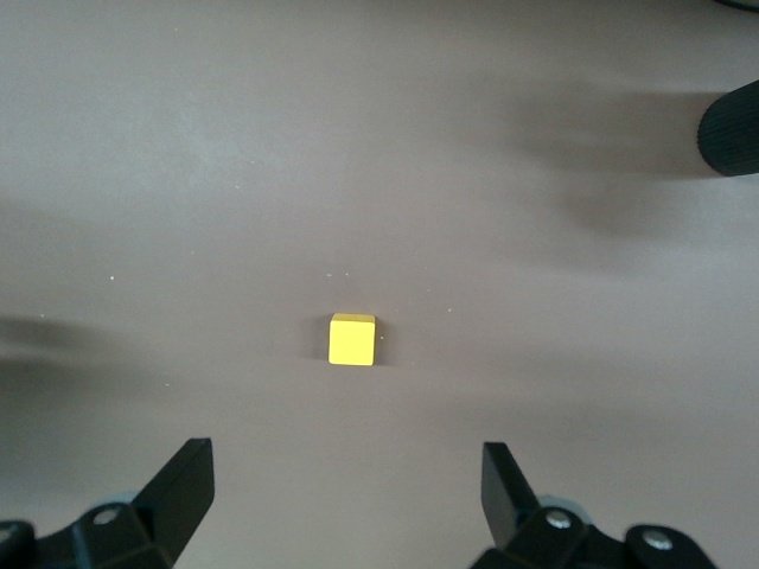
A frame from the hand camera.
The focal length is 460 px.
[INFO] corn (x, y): No corn in view.
